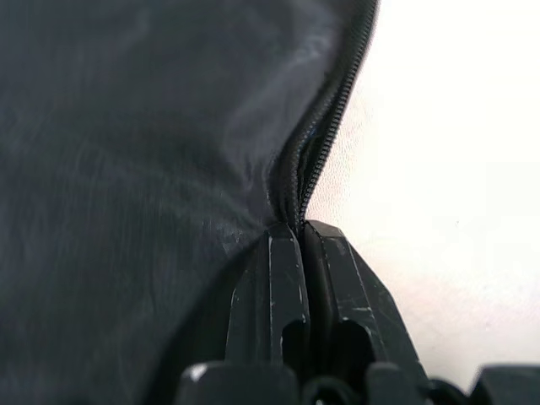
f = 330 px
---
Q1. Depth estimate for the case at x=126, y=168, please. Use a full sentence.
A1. The image puts the case at x=126, y=168 at a depth of 4.0 in.

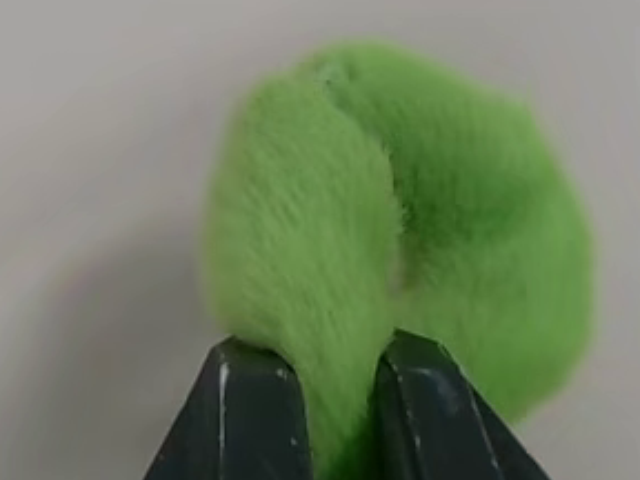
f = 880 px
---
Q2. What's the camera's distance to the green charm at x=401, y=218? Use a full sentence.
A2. Relative to the camera, the green charm at x=401, y=218 sits at a depth of 4.1 in.

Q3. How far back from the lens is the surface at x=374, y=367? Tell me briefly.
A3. The surface at x=374, y=367 is at a depth of 3.3 in.

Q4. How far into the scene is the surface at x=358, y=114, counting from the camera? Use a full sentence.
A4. The range from the camera to the surface at x=358, y=114 is 4.0 in.

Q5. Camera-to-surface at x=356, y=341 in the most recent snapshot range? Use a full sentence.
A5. The range from the camera to the surface at x=356, y=341 in the most recent snapshot is 3.4 in.

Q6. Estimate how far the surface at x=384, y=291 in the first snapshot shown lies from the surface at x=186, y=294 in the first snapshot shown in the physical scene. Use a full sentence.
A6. distance from the surface at x=186, y=294 in the first snapshot shown to the surface at x=384, y=291 in the first snapshot shown is roughly 2.1 in

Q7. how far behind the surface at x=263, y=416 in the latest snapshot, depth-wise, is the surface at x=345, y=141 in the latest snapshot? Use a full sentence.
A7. From the camera, the surface at x=345, y=141 in the latest snapshot is more distant than the surface at x=263, y=416 in the latest snapshot by 1.0 in.

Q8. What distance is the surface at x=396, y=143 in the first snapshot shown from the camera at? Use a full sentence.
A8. The z-distance from the camera to the surface at x=396, y=143 in the first snapshot shown is 4.7 in.

